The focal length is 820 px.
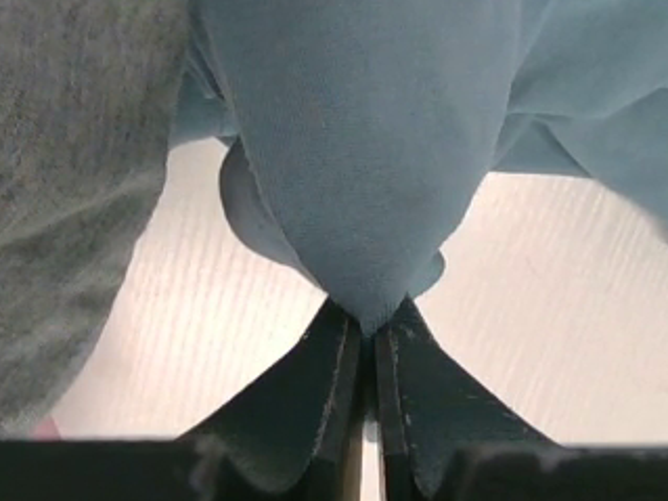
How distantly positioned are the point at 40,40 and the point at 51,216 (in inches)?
1.19

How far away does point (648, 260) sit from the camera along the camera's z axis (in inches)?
12.75

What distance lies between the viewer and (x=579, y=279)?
319 mm

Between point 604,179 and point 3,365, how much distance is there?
0.22m

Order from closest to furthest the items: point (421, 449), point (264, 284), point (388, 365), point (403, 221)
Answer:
1. point (421, 449)
2. point (388, 365)
3. point (403, 221)
4. point (264, 284)

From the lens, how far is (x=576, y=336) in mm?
327

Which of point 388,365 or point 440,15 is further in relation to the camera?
point 440,15

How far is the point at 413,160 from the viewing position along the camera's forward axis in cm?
14.5

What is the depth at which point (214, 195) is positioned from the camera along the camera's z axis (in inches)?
10.76

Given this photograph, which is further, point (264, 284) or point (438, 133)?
point (264, 284)

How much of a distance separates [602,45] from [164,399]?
0.630 ft

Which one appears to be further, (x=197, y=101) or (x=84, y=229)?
(x=197, y=101)

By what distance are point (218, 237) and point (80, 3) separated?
0.487 ft

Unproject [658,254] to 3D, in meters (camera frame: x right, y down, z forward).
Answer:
(0.130, 0.002, 0.324)

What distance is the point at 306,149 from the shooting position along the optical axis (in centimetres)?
14.7

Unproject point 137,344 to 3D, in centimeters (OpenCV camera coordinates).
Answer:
(-6.6, 3.2, 28.4)

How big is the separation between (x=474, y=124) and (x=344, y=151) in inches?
1.03

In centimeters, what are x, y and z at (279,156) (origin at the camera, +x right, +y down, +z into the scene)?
(-1.0, -1.7, 15.0)

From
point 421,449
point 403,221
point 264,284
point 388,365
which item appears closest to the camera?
point 421,449

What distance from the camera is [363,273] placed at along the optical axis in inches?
5.57

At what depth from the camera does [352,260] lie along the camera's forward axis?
0.14 meters

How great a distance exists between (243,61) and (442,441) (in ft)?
0.33

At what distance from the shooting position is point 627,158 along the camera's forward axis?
292mm
